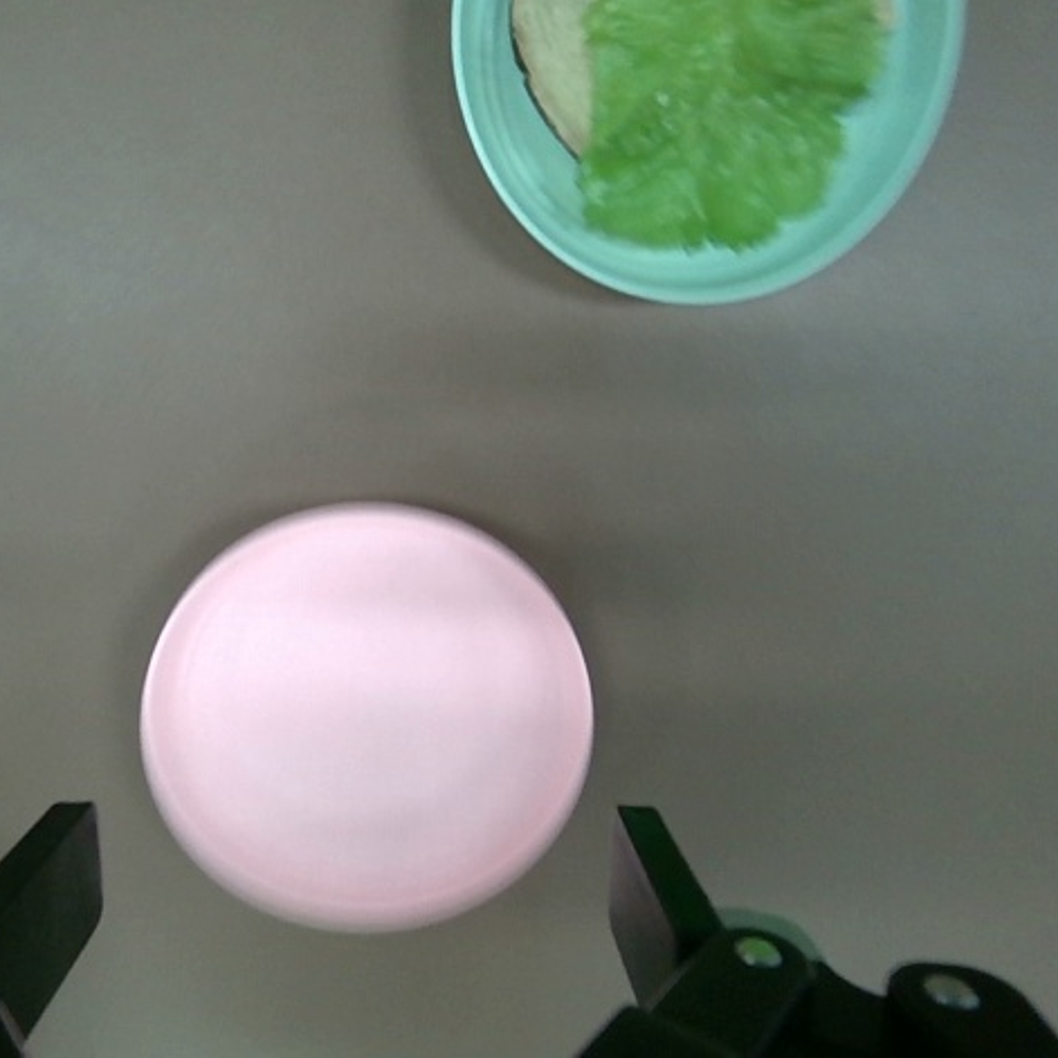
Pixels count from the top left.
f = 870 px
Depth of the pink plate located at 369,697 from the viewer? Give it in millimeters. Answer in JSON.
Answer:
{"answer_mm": 405}
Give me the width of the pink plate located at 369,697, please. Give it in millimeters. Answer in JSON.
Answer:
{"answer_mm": 203}
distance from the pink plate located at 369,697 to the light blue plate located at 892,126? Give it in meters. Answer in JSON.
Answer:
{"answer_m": 0.329}
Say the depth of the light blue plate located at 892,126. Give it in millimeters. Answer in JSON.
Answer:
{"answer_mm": 352}
